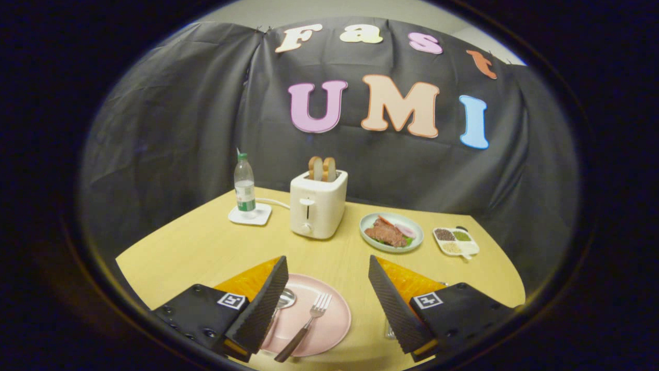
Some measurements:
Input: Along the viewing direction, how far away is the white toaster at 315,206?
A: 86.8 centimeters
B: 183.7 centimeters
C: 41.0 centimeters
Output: C
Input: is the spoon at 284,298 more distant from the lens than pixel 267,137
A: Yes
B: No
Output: B
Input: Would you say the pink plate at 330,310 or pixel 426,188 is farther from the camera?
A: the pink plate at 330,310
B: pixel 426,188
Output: B
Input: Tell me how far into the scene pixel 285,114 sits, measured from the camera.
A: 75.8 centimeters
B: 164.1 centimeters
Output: A
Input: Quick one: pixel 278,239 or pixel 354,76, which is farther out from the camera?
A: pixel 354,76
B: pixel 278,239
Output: A
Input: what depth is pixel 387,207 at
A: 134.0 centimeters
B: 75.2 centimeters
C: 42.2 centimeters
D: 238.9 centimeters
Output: B
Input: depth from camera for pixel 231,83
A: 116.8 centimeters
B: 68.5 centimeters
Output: B
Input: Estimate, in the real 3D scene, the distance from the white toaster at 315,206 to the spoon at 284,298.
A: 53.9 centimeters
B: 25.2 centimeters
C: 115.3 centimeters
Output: B
